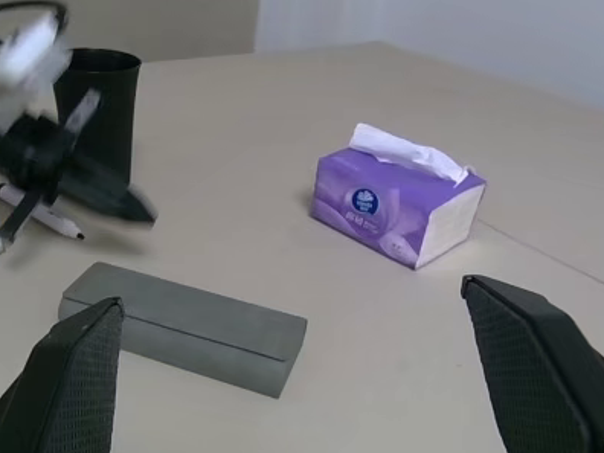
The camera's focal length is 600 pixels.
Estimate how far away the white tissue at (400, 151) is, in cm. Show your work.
Actual span ≈ 10.5 cm
Opposite edges: (352, 135), (466, 175)
Span in pixels = √((466 - 352)² + (175 - 135)²) = 121 px
Distance from the camera = focal length · actual span / span in pixels = 600 · 10.5 / 121 = 52.1 cm
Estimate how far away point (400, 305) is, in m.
0.466
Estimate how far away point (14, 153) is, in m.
0.396
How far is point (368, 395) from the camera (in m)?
0.379
